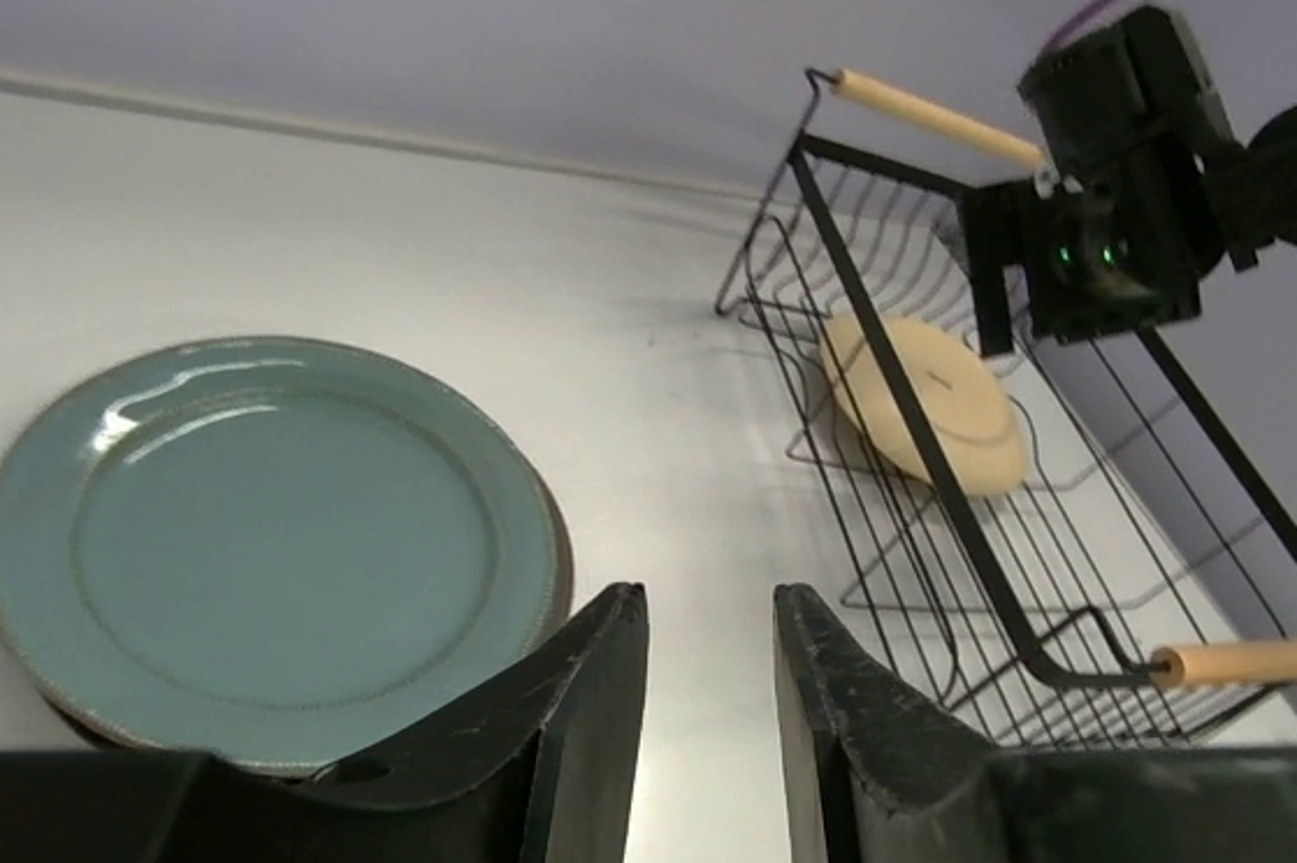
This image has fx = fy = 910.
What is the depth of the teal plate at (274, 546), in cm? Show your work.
Actual size ≈ 21.8 cm
Opposite edges: (32, 674), (485, 419)
Apparent size = √((485 − 32)² + (674 − 419)²) = 520 px
Distance from the camera = focal length × actual size ÷ apparent size = 910 × 21.8 ÷ 520 = 38.1 cm
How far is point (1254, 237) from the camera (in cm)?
37.5
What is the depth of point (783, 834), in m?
0.462
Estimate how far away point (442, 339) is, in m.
0.561
